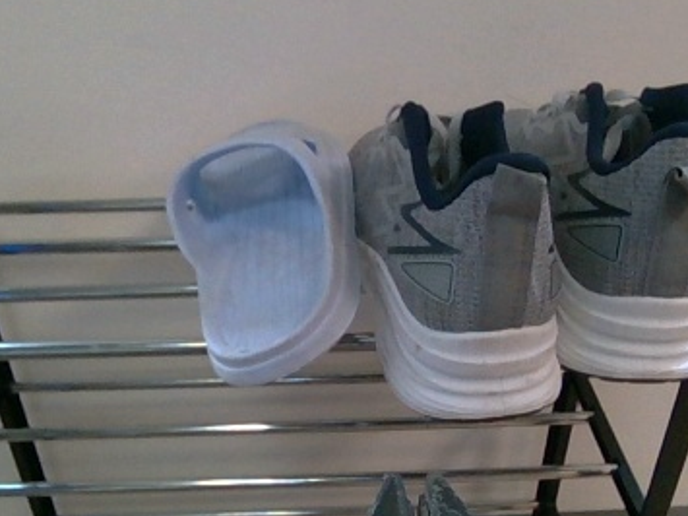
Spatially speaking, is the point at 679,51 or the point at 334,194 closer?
the point at 334,194

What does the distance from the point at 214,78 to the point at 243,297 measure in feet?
0.669

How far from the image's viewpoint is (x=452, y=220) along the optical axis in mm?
315

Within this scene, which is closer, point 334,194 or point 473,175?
point 473,175

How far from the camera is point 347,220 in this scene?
0.413 metres

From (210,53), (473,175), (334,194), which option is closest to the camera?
(473,175)

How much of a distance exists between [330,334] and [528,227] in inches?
4.09

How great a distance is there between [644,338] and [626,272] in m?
0.032

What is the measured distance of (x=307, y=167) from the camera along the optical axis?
1.369ft

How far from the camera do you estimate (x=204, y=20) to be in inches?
20.45

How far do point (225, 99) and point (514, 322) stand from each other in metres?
0.304

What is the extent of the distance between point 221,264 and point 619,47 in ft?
1.032

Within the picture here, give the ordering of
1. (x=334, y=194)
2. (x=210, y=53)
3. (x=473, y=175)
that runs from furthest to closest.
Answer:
(x=210, y=53) > (x=334, y=194) > (x=473, y=175)

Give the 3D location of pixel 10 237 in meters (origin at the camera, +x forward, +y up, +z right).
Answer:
(0.584, 0.015, -0.250)

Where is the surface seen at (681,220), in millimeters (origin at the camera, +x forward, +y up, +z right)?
(320, 15, 140)

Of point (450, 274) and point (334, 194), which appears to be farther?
point (334, 194)

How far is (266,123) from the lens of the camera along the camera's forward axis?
53.0 centimetres

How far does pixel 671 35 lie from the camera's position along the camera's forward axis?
53.6cm

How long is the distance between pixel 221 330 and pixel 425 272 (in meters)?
0.107

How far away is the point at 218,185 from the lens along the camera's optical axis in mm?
470

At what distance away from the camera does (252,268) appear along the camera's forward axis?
41.8cm

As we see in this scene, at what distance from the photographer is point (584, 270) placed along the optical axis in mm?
353

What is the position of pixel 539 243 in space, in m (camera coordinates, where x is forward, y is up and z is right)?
(0.308, 0.005, 0.078)
